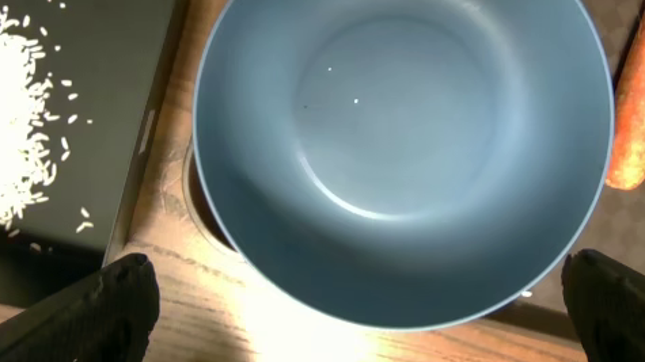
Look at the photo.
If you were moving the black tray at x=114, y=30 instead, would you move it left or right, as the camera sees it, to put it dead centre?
right
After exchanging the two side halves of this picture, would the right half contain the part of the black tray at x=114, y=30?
yes
